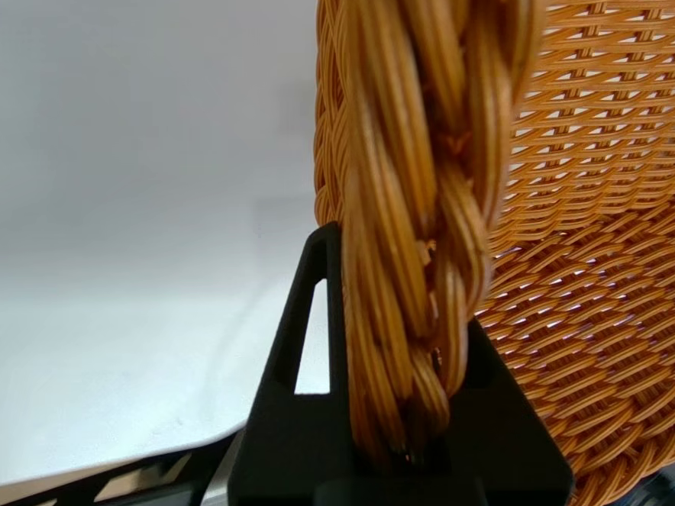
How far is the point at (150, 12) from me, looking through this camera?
20 centimeters
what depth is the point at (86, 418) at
29 centimeters
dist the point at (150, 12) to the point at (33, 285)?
14 centimeters
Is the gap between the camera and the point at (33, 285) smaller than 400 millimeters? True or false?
True
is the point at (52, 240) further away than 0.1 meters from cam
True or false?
True
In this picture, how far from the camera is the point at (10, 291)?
23 centimeters
